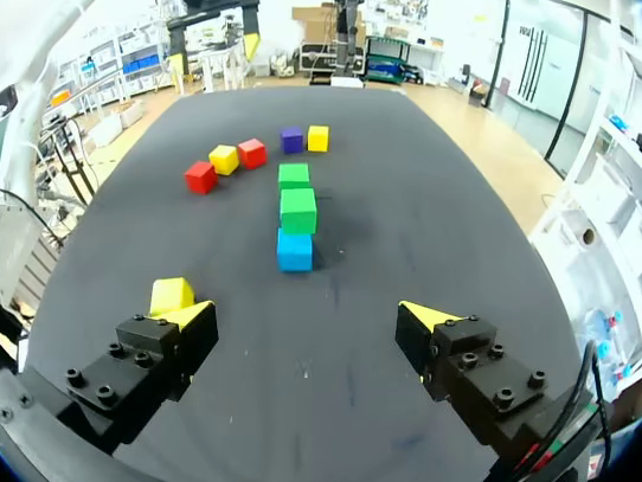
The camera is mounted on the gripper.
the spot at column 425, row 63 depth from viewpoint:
136.3 inches.
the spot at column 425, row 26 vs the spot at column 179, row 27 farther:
The spot at column 425, row 26.
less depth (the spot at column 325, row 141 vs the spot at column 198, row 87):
The spot at column 325, row 141.
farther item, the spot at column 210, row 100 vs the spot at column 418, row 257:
The spot at column 210, row 100.
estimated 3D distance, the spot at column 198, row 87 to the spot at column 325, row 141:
149.4 inches.
